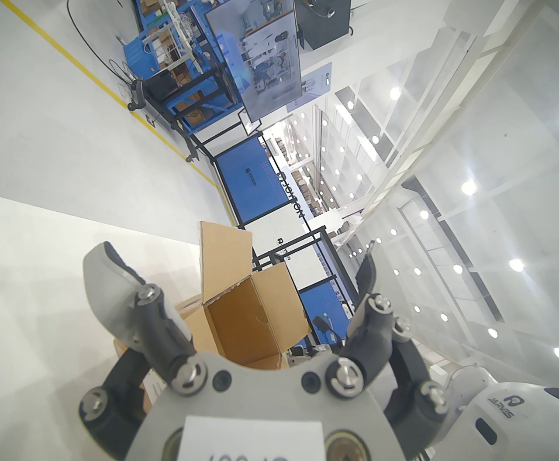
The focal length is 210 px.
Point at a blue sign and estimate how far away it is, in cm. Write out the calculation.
Position in the image: (251, 180)
Opposite edges: (228, 189), (272, 168)
Size in the image = √((272 − 228)² + (189 − 168)²) = 49 px
Real size ≈ 85.8 cm
Distance = focal length × real size ÷ size in the image = 210 × 85.8 ÷ 49 = 367.7 cm
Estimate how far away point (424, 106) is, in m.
3.714
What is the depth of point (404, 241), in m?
5.956
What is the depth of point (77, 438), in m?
0.206
